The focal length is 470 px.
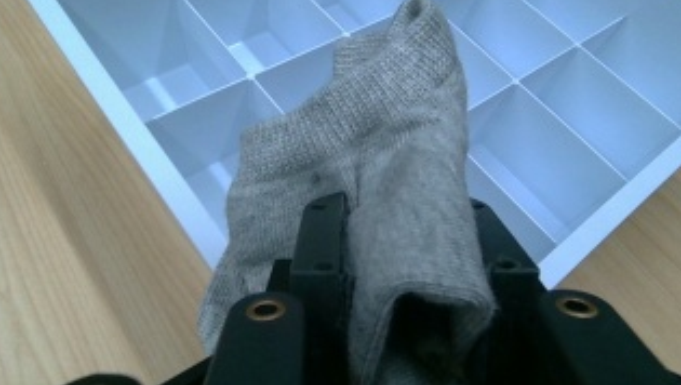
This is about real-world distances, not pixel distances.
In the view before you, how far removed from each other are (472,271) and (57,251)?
0.718ft

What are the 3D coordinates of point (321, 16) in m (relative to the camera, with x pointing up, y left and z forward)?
(0.098, 0.011, 0.264)

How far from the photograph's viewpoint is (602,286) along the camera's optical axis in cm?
25.3

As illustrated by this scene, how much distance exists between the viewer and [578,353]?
0.185 feet

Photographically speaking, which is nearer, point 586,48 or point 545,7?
point 586,48

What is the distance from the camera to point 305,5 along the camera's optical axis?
26.9cm

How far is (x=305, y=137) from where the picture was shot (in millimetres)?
114

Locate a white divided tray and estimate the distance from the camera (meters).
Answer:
(96,81), 0.180 meters

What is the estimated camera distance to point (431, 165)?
8.8 cm

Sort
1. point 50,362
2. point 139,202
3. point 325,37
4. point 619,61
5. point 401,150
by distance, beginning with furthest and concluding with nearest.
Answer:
point 619,61 → point 325,37 → point 139,202 → point 50,362 → point 401,150

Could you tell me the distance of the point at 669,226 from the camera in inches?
11.08

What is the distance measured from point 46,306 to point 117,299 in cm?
3.0

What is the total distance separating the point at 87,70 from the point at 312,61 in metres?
0.107

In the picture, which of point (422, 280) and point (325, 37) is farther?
point (325, 37)

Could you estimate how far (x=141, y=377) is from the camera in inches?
7.95

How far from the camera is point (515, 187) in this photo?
0.275 meters

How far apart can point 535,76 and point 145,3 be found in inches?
8.39

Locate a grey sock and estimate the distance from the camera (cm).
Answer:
[385, 156], 10.0 cm

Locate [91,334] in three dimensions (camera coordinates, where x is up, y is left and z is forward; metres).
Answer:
(-0.062, 0.109, 0.209)
